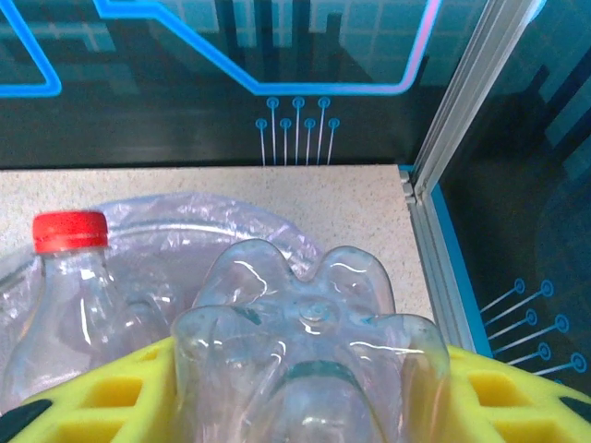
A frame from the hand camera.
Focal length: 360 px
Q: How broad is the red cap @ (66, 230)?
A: 0.016m.
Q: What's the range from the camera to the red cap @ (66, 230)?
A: 0.158m.
